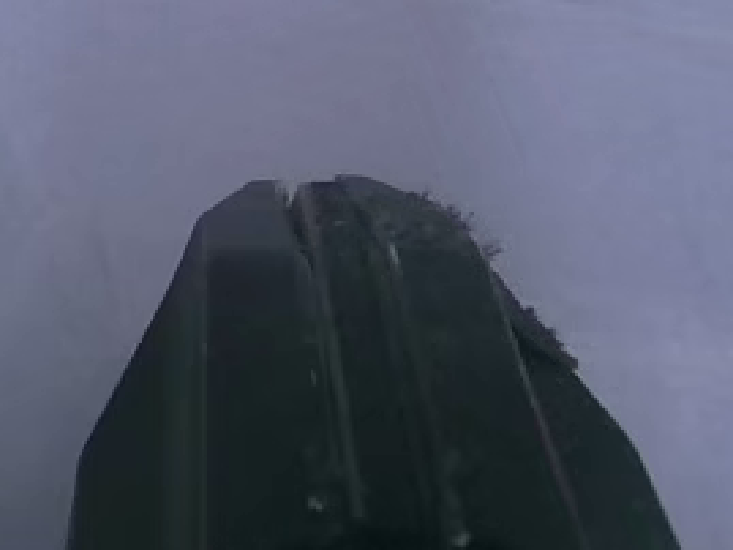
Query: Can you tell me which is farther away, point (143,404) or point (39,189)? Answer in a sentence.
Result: Point (39,189) is deeper.
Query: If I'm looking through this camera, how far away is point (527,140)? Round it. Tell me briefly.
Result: 10 centimetres or so.
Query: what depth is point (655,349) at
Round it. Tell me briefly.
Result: Estimated at 10 centimetres.
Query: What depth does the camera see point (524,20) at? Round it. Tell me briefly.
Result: Estimated at 10 centimetres.
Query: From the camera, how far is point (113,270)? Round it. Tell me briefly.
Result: 9 centimetres or so.
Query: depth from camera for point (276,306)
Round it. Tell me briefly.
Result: Close to 7 centimetres.
